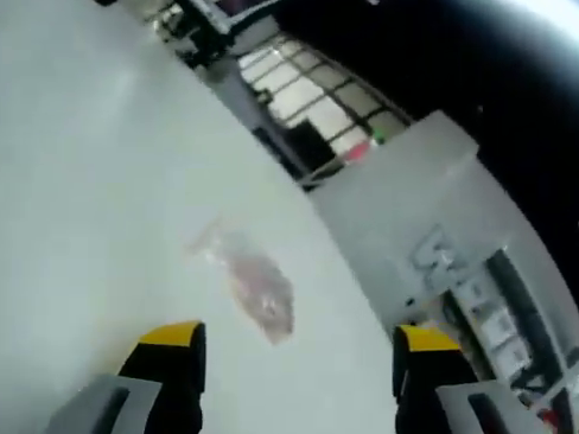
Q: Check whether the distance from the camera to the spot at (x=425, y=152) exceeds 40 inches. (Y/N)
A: Y
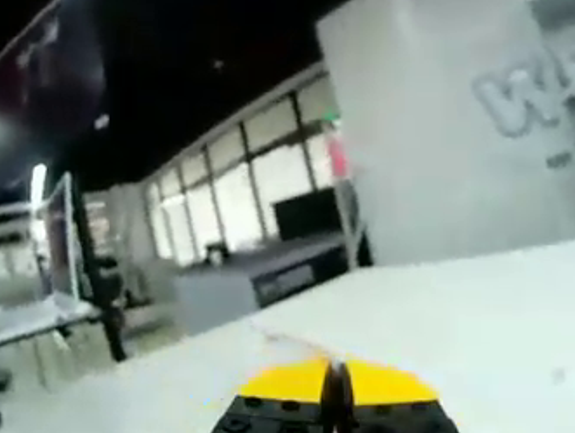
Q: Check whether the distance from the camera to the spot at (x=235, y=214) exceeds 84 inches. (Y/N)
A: Y
